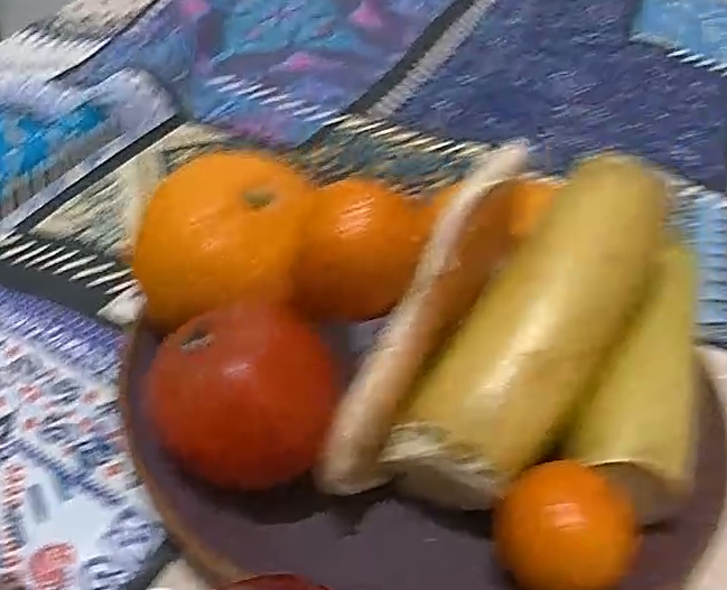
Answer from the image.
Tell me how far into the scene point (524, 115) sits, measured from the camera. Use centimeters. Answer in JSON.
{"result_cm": 40.0}
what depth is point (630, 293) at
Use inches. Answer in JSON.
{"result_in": 7.1}
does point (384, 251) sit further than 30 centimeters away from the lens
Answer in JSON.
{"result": false}
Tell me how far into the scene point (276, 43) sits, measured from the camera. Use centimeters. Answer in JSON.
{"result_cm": 44.6}
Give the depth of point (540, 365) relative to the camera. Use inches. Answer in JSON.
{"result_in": 6.5}
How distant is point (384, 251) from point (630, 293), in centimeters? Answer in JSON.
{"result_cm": 6.8}
